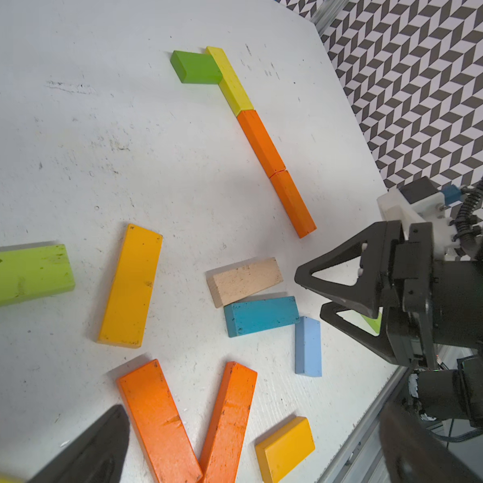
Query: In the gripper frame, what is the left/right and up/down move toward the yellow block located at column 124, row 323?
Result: 8.5 cm to the left, then 4.4 cm down.
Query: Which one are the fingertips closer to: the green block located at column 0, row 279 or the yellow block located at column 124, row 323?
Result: The yellow block.
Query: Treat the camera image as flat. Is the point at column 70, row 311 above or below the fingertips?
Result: Above.
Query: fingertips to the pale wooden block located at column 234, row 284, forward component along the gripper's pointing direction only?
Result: 16.9 cm.
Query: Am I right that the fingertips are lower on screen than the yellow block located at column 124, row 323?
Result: Yes.
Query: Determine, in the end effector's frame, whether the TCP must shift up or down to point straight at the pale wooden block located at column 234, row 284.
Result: Down.
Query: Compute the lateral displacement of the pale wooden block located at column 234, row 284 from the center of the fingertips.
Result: 0.5 cm to the left.
